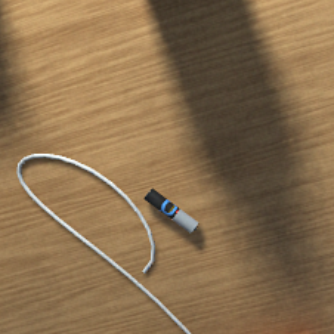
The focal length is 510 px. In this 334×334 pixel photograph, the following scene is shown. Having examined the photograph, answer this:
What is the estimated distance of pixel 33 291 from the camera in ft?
1.47

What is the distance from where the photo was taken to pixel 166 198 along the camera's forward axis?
1.294 feet

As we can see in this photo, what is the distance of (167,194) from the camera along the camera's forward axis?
1.306 feet

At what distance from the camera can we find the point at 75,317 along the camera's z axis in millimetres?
446
